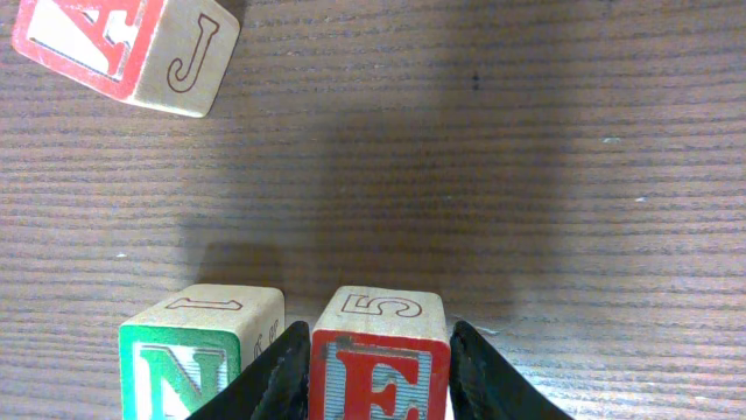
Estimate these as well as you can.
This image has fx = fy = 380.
[INFO] left or right from the fingertips to the cube seen at 111,48: Left.
[INFO] the cube seen at 111,48 depth along approach from the gripper tips: 13 millimeters.
